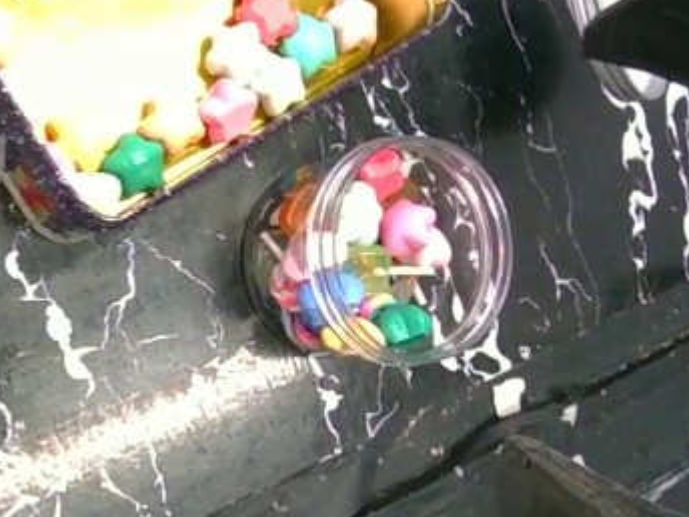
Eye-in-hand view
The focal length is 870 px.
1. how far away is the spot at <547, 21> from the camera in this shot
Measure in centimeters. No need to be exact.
Roughly 44 centimeters.
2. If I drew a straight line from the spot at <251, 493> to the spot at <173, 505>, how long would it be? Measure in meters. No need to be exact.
Roughly 0.03 meters.
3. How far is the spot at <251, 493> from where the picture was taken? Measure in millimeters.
Roughly 340 millimeters.
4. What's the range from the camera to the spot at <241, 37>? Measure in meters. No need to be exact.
Roughly 0.33 meters.
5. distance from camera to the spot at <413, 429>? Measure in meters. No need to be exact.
Roughly 0.39 meters.
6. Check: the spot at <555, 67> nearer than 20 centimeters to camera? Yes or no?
No.
